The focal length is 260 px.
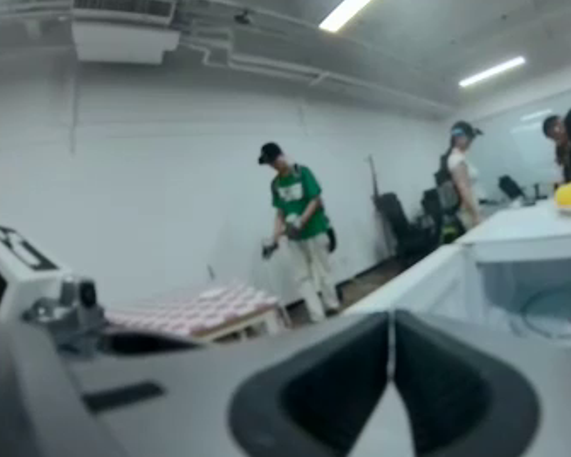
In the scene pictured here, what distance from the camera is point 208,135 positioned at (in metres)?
3.006

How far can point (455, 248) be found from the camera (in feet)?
1.043

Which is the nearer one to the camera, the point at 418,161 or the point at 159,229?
the point at 159,229

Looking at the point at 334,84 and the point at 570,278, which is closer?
the point at 570,278

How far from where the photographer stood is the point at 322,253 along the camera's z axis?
2.497 meters

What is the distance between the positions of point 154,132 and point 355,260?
9.729 ft

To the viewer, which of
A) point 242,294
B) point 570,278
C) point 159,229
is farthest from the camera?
point 159,229

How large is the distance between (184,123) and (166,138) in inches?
10.80

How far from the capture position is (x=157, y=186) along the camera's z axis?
277.7 cm

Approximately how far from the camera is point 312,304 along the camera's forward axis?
2.597 m

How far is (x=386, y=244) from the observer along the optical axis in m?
3.886

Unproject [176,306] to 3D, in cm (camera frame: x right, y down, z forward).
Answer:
(-61.1, 42.5, 149.0)

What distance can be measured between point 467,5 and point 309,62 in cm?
266.4

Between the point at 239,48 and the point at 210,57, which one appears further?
the point at 239,48

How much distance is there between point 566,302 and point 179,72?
3.741 m

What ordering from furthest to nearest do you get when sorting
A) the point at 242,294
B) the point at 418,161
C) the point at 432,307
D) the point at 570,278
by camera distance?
1. the point at 418,161
2. the point at 242,294
3. the point at 570,278
4. the point at 432,307

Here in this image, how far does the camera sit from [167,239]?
109.51 inches

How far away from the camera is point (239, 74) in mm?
3160

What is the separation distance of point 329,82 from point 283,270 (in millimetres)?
2766

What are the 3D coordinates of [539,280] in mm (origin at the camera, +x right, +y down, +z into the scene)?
(543, 146, 388)

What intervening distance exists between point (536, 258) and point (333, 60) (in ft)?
13.538

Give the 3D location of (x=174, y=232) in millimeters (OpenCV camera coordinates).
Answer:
(-1152, 60, 2816)

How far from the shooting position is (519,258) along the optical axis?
252 mm
